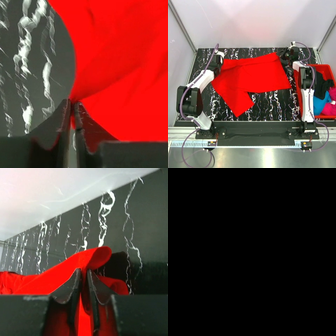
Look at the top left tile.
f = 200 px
Relative to the end effector, the red cloth at 158,46 falls on the right.
The forward distance from the fingertips along the gripper's pointing direction to the red cloth at 158,46 is 93 mm.
